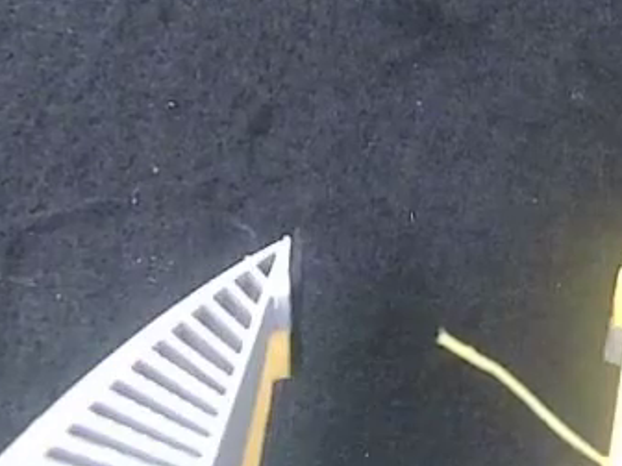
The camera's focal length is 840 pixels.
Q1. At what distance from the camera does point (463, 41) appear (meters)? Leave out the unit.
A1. 0.179

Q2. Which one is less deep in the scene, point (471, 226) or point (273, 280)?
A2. point (273, 280)

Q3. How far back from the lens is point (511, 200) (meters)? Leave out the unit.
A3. 0.175

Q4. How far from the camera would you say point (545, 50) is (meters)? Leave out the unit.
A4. 0.180

